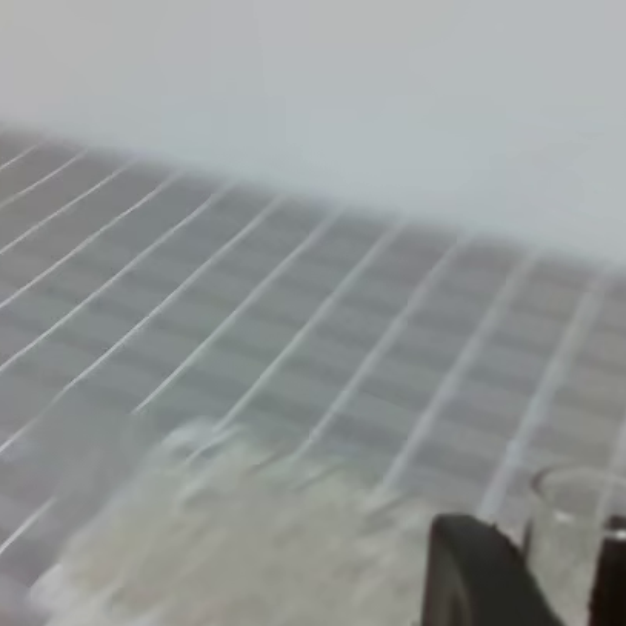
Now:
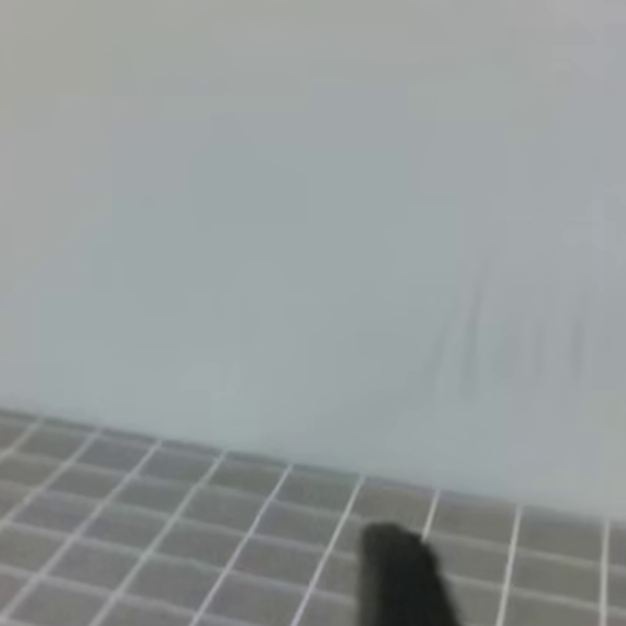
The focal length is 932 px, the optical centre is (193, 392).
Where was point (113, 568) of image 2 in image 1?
[370, 337]
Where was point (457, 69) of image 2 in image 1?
out of view
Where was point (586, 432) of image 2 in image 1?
out of view
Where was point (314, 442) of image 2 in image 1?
[567, 228]
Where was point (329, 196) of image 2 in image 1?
out of view
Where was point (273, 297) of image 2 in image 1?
[549, 75]
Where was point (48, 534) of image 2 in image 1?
[305, 303]
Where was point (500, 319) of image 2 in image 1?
out of view
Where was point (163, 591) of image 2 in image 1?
[421, 361]
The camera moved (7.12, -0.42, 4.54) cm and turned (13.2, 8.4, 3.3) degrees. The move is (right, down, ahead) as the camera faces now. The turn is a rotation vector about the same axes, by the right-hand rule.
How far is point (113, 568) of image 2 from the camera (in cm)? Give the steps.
In image 1: (370, 337)
Lens distortion: small
Corrected for the turn = (370, 337) rotated by (-13.2, -8.4, -3.3) degrees = (235, 547)
Shift in x = 235 - 113 = 122 px
Pixels from centre = 235 - 193 = 42 px
Depth = (focal length × move right - pixels from centre × move ahead) / shift = (932 × 7.12 - 42 × 4.54) / 122 = (6635.84 - 190.68) / 122 = 6445.16 / 122 = 52.8 cm
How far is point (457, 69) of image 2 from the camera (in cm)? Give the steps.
In image 1: out of view, so can't triangulate
Depth by eye ≈ 48.4 cm
